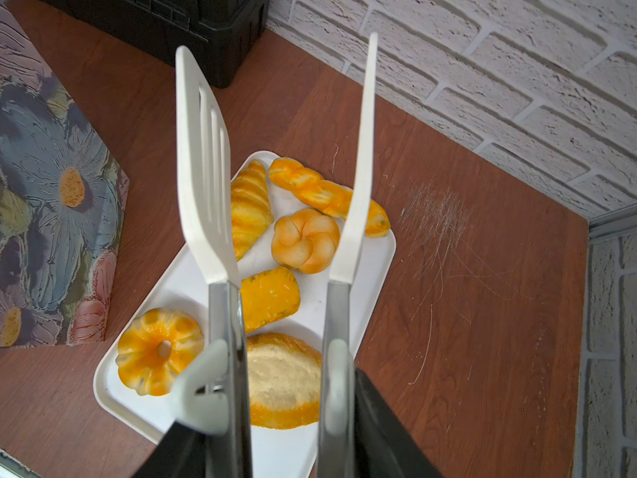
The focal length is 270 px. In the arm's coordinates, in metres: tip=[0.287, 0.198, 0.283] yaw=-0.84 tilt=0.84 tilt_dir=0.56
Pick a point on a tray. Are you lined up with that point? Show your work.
Tray: at (283, 449)
Going straight down, the gripper lands at: (289, 387)
Error right in the picture: about 0.048 m, ignoring height (the point only appears left of the landing spot because of the viewpoint)
Error up in the picture: about -0.095 m
Picture right, in the arm's axes = (cos(yaw), sin(yaw)) = (cos(-0.84), sin(-0.84)) = (0.667, -0.745)
Picture up, in the arm's axes = (-sin(yaw), cos(yaw)) = (0.745, 0.667)
Move = error right * picture right + error up * picture up = 0.048 * (0.667, -0.745) + (-0.095) * (0.745, 0.667) = (-0.039, -0.099) m
Goal = tip + move = (0.287, 0.198) + (-0.039, -0.099) = (0.248, 0.099) m
Distance to move = sqrt((-0.039)^2 + (-0.099)^2) = 0.106 m
Lined up (within 0.02 m)? 0.106 >= 0.02, so no
